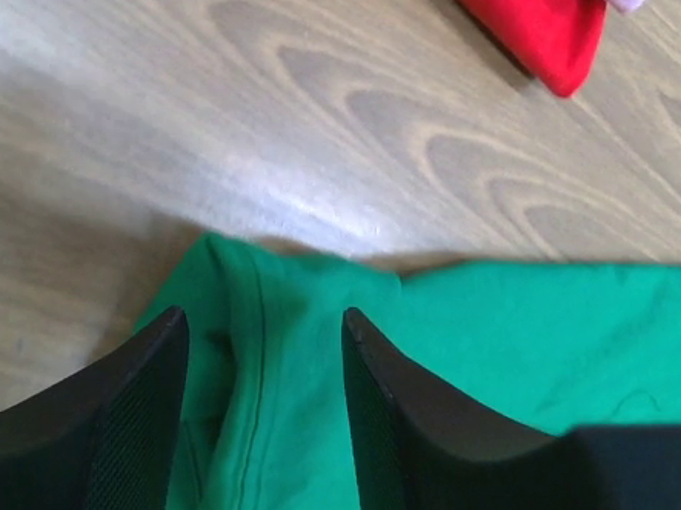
The camera's distance to the point at (311, 92) is greater than its distance to the point at (2, 249) by 0.037 m.
